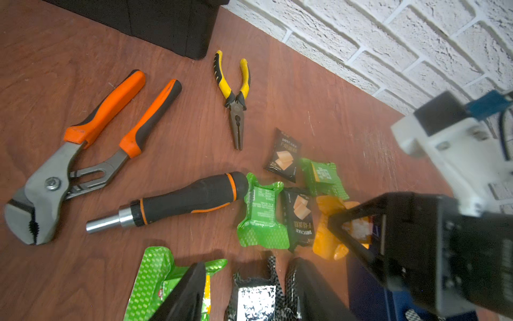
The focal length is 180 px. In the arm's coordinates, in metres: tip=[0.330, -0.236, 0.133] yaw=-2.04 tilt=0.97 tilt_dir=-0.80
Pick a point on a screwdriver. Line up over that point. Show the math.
Screwdriver: at (212, 192)
Where the gripper would land: (206, 259)
Gap right in the image ≈ -0.006 m (measured parallel to the ground, though from here the point appears right of the landing spot)
Gap up in the image ≈ 0.061 m
Image right, in the arm's axes = (cos(yaw), sin(yaw)) = (cos(-2.04), sin(-2.04)) = (-0.452, -0.892)
Image up, in the arm's axes = (-sin(yaw), cos(yaw)) = (0.892, -0.452)
Move = gap right × image right + gap up × image up = -0.006 × (-0.452, -0.892) + 0.061 × (0.892, -0.452) = (0.057, -0.022) m
Goal = tip + move = (0.330, -0.236) + (0.057, -0.022) = (0.387, -0.258) m
Length of the move = √(0.057² + (-0.022)²) = 0.061 m
Lined up to begin with (within 0.02 m)? 0.061 ≥ 0.02, so no
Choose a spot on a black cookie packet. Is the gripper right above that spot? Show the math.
Black cookie packet: at (282, 165)
Where the gripper would land: (206, 259)
Gap right in the image ≈ 0.097 m
Gap up in the image ≈ 0.115 m
Image right, in the arm's axes = (cos(yaw), sin(yaw)) = (cos(-2.04), sin(-2.04)) = (-0.452, -0.892)
Image up, in the arm's axes = (-sin(yaw), cos(yaw)) = (0.892, -0.452)
Move = gap right × image right + gap up × image up = 0.097 × (-0.452, -0.892) + 0.115 × (0.892, -0.452) = (0.059, -0.139) m
Goal = tip + move = (0.330, -0.236) + (0.059, -0.139) = (0.389, -0.375) m
Length of the move = √(0.059² + (-0.139)²) = 0.151 m
Lined up (within 0.02 m)? 0.151 ≥ 0.02, so no
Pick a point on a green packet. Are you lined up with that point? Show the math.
Green packet: at (259, 230)
Where the gripper would land: (206, 259)
Gap right in the image ≈ 0.055 m
Gap up in the image ≈ 0.028 m
Image right, in the arm's axes = (cos(yaw), sin(yaw)) = (cos(-2.04), sin(-2.04)) = (-0.452, -0.892)
Image up, in the arm's axes = (-sin(yaw), cos(yaw)) = (0.892, -0.452)
Move = gap right × image right + gap up × image up = 0.055 × (-0.452, -0.892) + 0.028 × (0.892, -0.452) = (0.000, -0.062) m
Goal = tip + move = (0.330, -0.236) + (0.000, -0.062) = (0.330, -0.298) m
Length of the move = √(0.000² + (-0.062)²) = 0.062 m
Lined up (within 0.02 m)? 0.062 ≥ 0.02, so no
